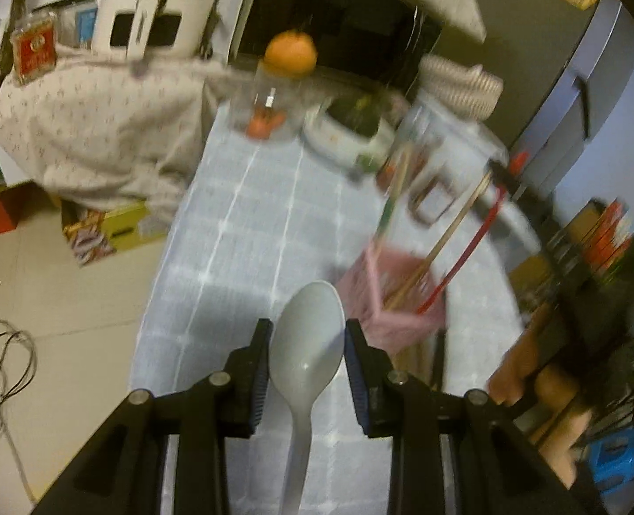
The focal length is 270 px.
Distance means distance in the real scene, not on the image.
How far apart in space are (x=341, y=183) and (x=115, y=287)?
1.708 feet

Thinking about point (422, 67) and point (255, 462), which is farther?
point (422, 67)

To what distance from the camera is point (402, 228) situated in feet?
1.399

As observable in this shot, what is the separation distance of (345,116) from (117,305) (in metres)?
0.584

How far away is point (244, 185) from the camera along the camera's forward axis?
346 millimetres

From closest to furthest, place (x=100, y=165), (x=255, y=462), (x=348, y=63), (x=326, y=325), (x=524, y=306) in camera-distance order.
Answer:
1. (x=326, y=325)
2. (x=255, y=462)
3. (x=100, y=165)
4. (x=348, y=63)
5. (x=524, y=306)

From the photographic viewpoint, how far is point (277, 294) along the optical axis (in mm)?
274

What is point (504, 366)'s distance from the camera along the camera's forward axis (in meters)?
0.135

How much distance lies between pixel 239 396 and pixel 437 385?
0.924 feet

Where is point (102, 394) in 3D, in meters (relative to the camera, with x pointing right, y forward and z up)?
(-0.409, 0.347, -0.264)

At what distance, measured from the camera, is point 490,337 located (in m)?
0.357

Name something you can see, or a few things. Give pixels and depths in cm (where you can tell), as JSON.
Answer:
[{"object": "grey checked tablecloth", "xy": [248, 229], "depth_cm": 30.6}, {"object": "white plastic spoon", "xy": [304, 348], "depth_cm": 10.8}, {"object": "red spoon", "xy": [453, 271]}, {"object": "pink perforated basket", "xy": [376, 291], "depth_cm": 19.2}]

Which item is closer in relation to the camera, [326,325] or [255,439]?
[326,325]

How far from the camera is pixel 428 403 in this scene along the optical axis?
0.065 m

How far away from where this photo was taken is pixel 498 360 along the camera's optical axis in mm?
336

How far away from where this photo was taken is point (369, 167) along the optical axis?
39.2cm

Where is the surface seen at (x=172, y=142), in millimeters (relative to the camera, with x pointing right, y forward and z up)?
(-278, 438, 225)

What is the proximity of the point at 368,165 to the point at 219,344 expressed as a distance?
0.320 metres
